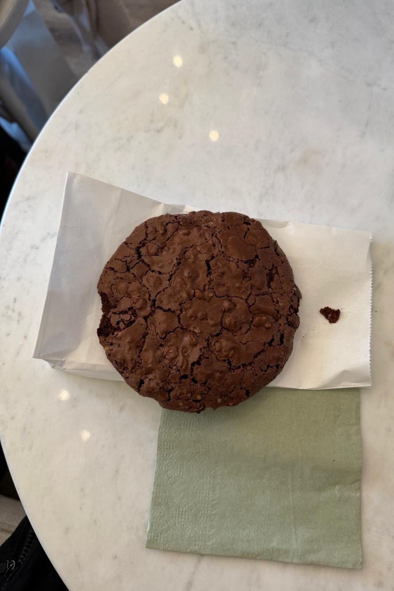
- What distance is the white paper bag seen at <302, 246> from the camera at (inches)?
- 13.3 inches from the camera.
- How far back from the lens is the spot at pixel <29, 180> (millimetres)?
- Close to 353 millimetres.
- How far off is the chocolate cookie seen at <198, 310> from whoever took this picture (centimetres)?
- Close to 29.8 centimetres.
